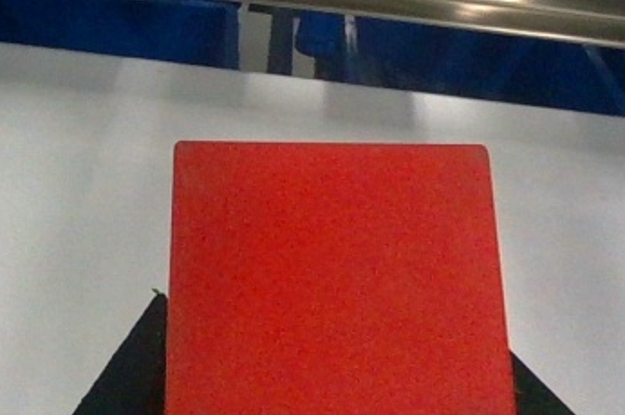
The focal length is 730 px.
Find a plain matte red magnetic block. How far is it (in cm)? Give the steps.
Position in the image: (335, 334)
Opposite edges: (171, 311), (503, 313)
Apparent size = sqrt((503 - 171)^2 + (313 - 311)^2) = 332 px
Actual size: about 3.4 cm
Distance = focal length * actual size / apparent size = 730 * 3.4 / 332 = 7.5 cm
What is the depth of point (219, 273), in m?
0.076
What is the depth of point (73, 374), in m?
0.320
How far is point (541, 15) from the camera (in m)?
0.376
